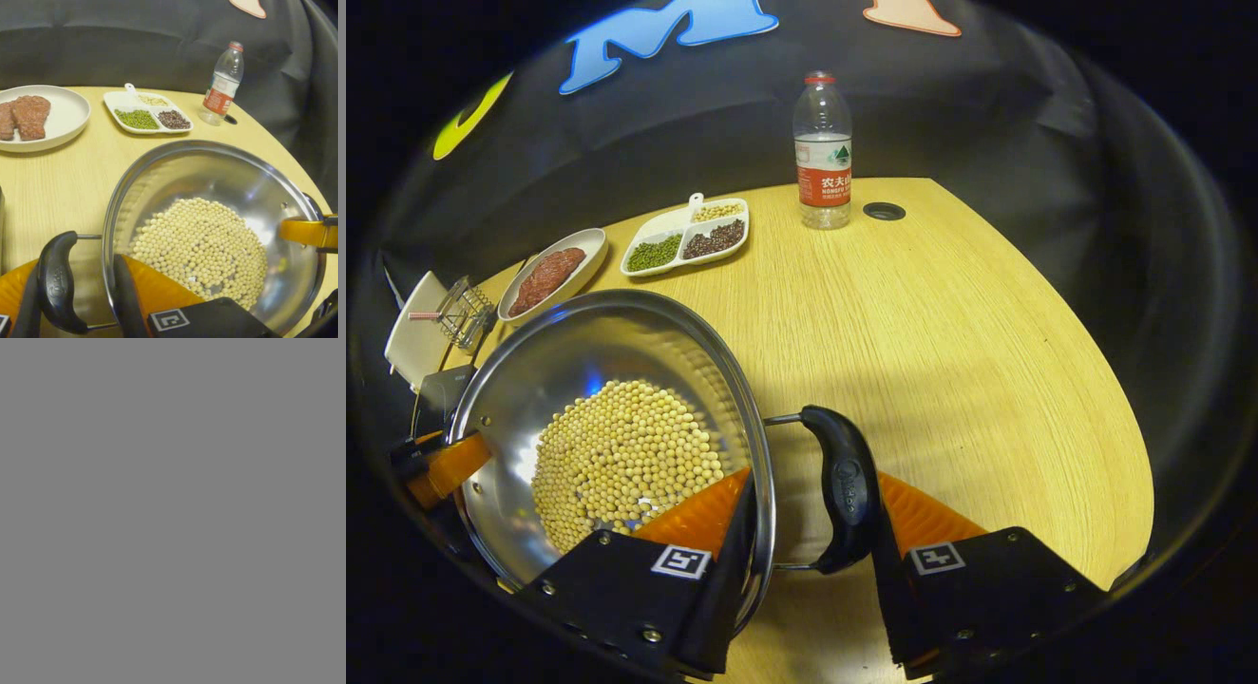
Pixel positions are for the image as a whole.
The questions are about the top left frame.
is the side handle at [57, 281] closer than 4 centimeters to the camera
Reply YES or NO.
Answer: NO
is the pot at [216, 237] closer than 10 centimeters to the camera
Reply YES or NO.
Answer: NO
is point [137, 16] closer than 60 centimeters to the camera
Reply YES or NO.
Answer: YES
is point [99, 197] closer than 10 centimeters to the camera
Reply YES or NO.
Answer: NO
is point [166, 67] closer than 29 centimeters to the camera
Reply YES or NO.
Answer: NO
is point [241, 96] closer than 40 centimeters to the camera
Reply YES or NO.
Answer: NO
